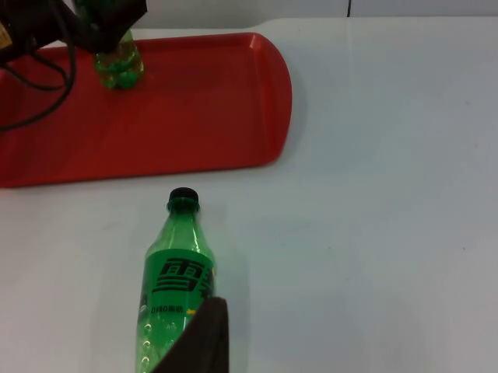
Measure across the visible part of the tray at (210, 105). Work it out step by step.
True size ≈ 30.2 cm
Edge pixels: (49, 116), (291, 96)
Apparent size = √((291 - 49)² + (116 - 96)²) = 243 px
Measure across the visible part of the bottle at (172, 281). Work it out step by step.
True size ≈ 5.7 cm
Edge pixels: (143, 278), (214, 287)
Apparent size = √((214 - 143)² + (287 - 278)²) = 72 px
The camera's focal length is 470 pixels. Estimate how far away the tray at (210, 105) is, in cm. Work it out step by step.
Depth = focal length × true size / apparent size = 470 × 30.2 / 243 = 58.4 cm
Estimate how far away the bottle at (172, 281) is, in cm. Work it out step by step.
Depth = focal length × true size / apparent size = 470 × 5.7 / 72 = 37.2 cm
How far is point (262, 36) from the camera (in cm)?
65.7
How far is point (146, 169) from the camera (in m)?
0.529
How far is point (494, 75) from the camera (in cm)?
61.1
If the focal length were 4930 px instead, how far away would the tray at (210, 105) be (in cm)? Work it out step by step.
Depth = focal length × true size / apparent size = 4930 × 30.2 / 243 = 612.7 cm
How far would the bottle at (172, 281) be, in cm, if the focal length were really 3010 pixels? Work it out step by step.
Depth = focal length × true size / apparent size = 3010 × 5.7 / 72 = 238.3 cm
